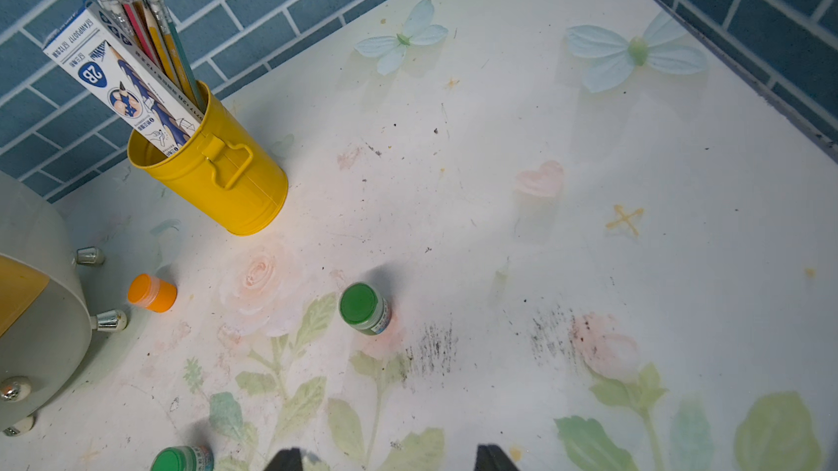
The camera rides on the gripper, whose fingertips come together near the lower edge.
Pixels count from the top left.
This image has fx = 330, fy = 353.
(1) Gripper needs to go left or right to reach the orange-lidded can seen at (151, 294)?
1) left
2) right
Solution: 1) left
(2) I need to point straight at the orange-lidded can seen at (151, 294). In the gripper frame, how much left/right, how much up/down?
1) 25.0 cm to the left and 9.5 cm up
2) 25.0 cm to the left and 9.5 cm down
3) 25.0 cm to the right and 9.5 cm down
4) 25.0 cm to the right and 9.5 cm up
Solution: 2) 25.0 cm to the left and 9.5 cm down
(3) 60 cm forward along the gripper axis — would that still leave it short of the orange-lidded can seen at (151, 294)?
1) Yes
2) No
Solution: 2) No
